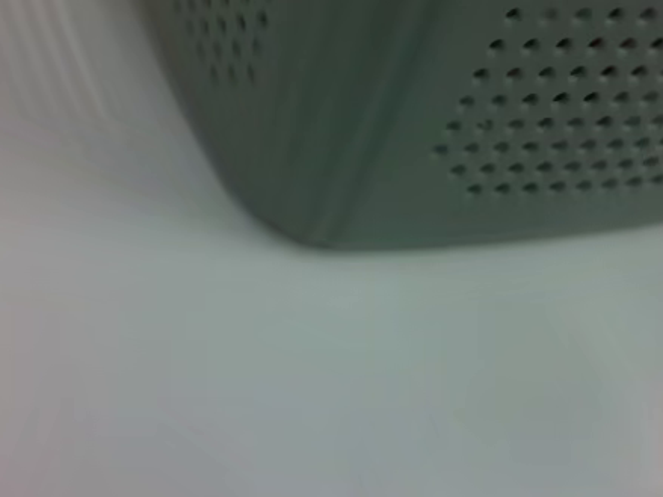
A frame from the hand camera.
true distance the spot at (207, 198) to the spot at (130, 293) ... 48 millimeters
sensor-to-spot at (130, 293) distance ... 285 millimeters
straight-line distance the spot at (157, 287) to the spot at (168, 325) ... 14 millimeters
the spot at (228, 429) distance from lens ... 267 millimeters
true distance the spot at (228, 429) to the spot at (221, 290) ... 48 millimeters
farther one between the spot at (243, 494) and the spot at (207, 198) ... The spot at (207, 198)
